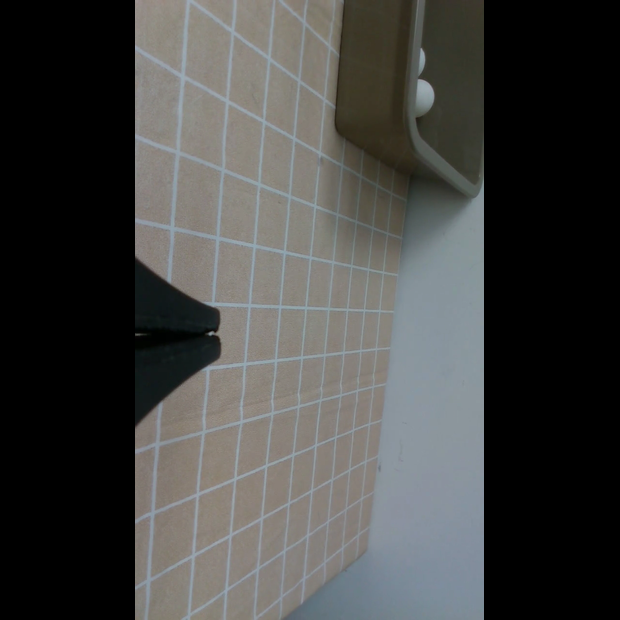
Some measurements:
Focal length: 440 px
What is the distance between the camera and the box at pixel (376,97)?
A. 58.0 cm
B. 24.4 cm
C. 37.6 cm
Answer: C.
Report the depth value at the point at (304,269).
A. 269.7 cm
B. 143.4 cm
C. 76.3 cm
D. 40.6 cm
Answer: D.
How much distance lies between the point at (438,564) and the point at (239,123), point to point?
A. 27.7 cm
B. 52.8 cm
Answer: B.
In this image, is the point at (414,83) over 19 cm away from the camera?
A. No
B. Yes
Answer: B.
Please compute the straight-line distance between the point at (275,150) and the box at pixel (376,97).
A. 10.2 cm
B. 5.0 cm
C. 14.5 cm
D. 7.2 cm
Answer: A.
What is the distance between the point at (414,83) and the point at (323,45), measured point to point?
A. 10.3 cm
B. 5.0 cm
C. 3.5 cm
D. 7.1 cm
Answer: A.
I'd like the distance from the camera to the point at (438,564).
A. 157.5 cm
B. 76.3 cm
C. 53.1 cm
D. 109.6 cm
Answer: C.
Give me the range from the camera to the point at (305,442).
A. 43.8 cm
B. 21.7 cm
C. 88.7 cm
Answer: A.
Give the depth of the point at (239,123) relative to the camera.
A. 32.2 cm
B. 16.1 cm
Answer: A.
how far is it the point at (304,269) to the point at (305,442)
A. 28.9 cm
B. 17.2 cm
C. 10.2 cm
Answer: B.
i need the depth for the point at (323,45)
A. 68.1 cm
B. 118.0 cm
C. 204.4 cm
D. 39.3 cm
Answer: D.
